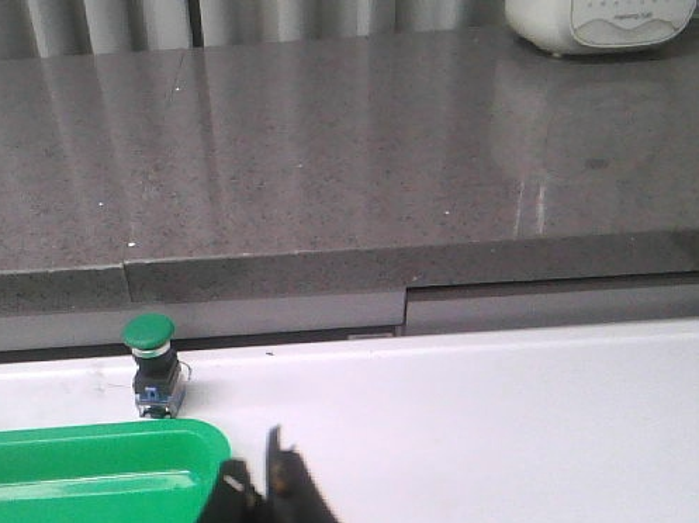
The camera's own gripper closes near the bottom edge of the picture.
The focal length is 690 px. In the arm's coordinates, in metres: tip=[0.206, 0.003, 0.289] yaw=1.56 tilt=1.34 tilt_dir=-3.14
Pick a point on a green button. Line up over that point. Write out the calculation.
Green button: at (149, 366)
Where the gripper would land: below the image
Error right in the image ≈ -0.098 m
Error up in the image ≈ 0.319 m
Image right, in the arm's axes = (cos(yaw), sin(yaw)) = (cos(1.56), sin(1.56)) = (0.011, 1.000)
Image up, in the arm's axes = (-sin(yaw), cos(yaw)) = (-1.000, 0.011)
Move = error right × image right + error up × image up = -0.098 × (0.011, 1.000) + 0.319 × (-1.000, 0.011) = (-0.320, -0.094) m
Target = tip + move = (0.206, 0.003) + (-0.320, -0.094) = (-0.114, -0.091) m
Distance to move = √((-0.320)² + (-0.094)²) = 0.334 m
Already lined up (within 0.02 m)? 0.334 ≥ 0.02, so no
